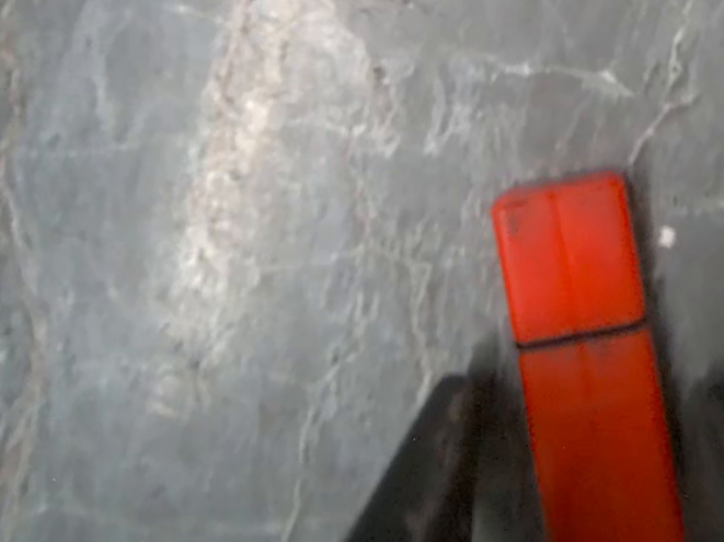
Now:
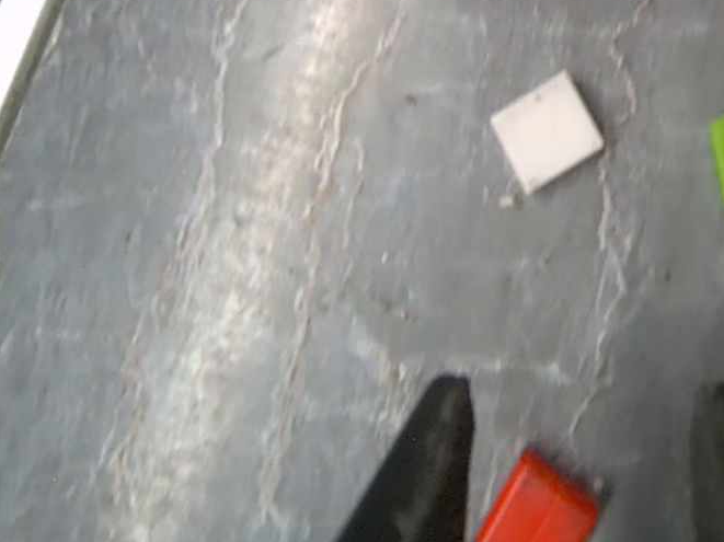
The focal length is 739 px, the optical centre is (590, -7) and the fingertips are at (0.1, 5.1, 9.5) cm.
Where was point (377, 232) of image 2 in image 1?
out of view
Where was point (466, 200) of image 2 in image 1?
out of view
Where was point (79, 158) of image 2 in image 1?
out of view
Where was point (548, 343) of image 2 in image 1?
[600, 41]
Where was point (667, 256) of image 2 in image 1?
out of view
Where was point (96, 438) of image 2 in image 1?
out of view
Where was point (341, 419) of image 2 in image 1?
[300, 132]
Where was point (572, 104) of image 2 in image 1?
out of view
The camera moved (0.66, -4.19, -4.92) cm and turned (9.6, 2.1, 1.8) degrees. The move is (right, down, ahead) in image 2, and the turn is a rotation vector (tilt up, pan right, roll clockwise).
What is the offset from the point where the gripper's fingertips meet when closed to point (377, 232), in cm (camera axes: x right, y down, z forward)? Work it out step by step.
Same point in image 1: out of view, so can't triangulate
Estimated depth: about 14.8 cm
Right of the camera: about -4.3 cm
Down from the camera: about 4.5 cm
Offset = (right, down, depth) - fingertips = (-4.3, 4.5, 14.8) - (0.1, 5.1, 9.5) = (-4.4, -0.6, 5.3) cm
Is that point where the fingertips would close? no
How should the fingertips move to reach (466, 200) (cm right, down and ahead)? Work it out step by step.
Same point in image 1: out of view, so can't triangulate
Estimated depth: about 14.9 cm
Right of the camera: about -2.5 cm
Down from the camera: about 3.9 cm
Offset = (right, down, depth) - fingertips = (-2.5, 3.9, 14.9) - (0.1, 5.1, 9.5) = (-2.6, -1.2, 5.4) cm
Is that point where the fingertips would close? no
